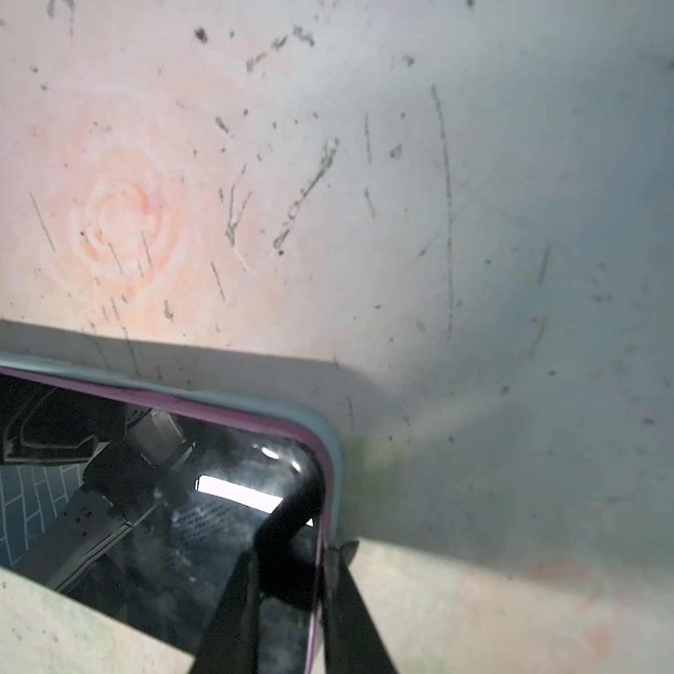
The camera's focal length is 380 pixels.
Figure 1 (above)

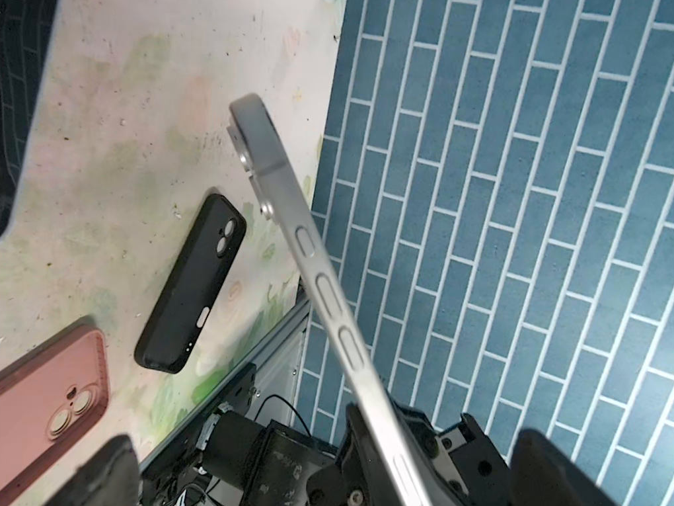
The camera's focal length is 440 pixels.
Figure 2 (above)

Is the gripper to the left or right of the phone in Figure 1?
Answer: right
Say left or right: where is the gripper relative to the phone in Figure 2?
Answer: right
